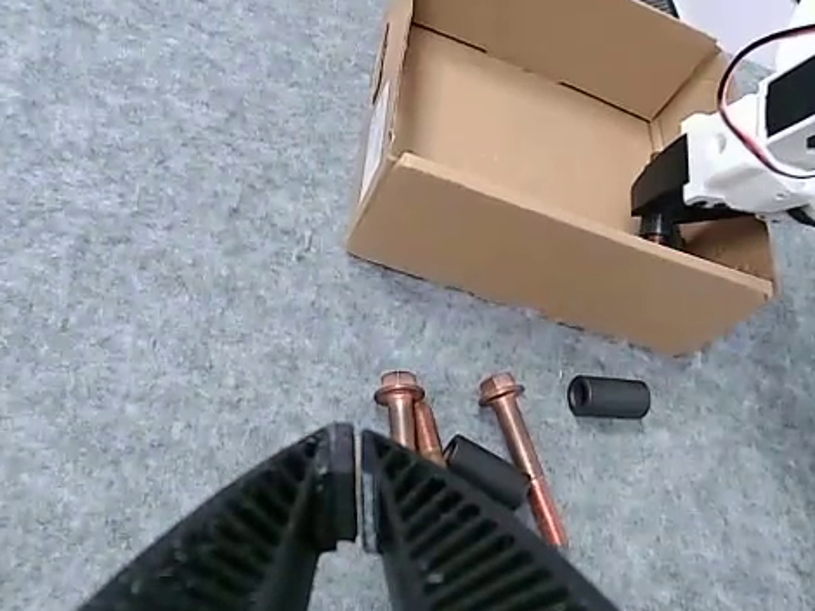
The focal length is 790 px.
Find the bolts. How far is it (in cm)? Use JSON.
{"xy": [522, 453], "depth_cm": 32.2}
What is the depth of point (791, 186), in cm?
31.4
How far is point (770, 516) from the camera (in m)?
0.36
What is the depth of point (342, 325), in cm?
35.0
